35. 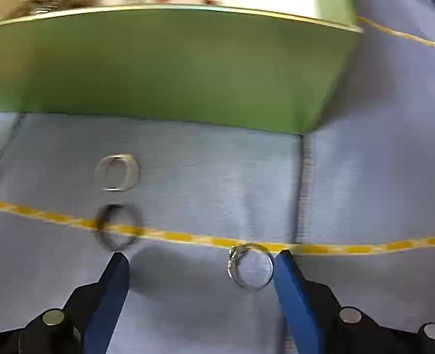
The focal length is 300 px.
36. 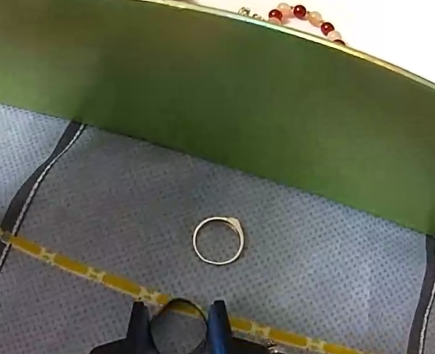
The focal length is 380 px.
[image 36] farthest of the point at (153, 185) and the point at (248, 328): The point at (153, 185).
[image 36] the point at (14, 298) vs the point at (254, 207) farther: The point at (254, 207).
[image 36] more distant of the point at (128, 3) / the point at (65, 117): The point at (65, 117).
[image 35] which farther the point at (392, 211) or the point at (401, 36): The point at (401, 36).
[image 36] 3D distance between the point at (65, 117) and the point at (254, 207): 9.0 cm.
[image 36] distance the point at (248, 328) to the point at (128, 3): 10.9 cm.
